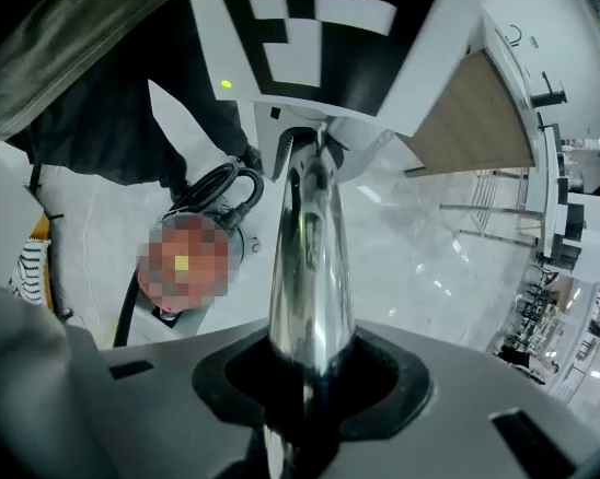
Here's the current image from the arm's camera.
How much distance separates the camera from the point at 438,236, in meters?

1.071 metres

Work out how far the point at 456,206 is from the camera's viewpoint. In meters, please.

0.878 metres

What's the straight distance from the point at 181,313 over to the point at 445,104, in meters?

1.176 metres

